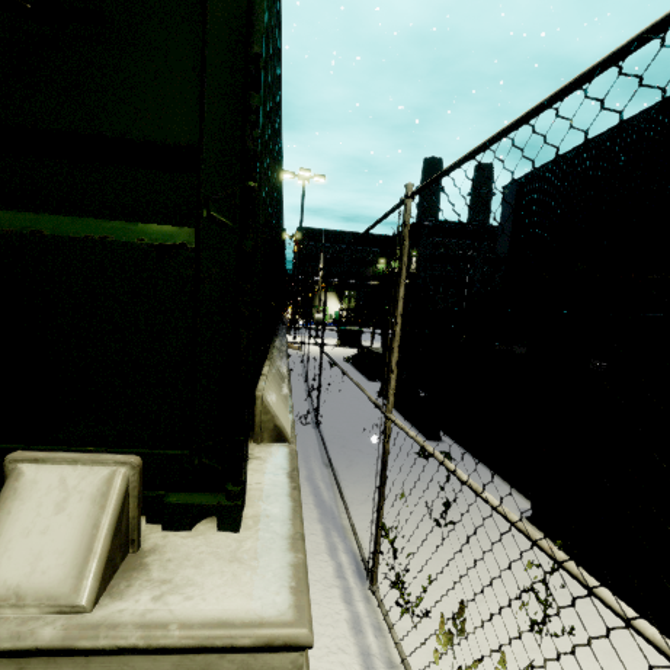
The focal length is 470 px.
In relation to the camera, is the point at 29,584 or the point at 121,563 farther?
the point at 121,563

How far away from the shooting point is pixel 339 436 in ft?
27.2

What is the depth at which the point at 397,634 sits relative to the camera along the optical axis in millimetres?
3149

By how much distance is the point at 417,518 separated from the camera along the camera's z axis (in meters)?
5.08

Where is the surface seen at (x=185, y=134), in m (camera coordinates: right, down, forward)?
(-0.40, -0.53, 1.31)

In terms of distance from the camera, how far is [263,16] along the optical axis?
1266mm

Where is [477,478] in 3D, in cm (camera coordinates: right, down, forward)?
(206, 211, 656)

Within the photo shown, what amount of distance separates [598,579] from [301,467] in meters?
3.57

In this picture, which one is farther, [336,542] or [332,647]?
[336,542]

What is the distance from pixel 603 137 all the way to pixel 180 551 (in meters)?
12.7

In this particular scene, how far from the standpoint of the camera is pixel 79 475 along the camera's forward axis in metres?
1.13

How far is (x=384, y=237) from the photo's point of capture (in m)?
79.1

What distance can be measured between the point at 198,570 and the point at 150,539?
8.5 inches

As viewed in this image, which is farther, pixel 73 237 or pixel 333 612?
pixel 333 612

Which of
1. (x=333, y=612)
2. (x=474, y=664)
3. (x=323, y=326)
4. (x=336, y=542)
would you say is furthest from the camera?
(x=323, y=326)

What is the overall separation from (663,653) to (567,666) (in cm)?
250

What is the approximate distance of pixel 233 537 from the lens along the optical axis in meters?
1.30

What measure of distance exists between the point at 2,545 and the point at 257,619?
23.1 inches

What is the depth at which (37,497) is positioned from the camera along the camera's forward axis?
108cm

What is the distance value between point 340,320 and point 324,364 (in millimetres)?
51566

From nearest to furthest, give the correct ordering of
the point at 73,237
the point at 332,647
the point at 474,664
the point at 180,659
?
the point at 180,659 → the point at 73,237 → the point at 474,664 → the point at 332,647

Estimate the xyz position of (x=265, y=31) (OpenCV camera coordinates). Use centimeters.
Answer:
(-18, -79, 129)

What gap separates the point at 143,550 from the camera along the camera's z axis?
119 centimetres
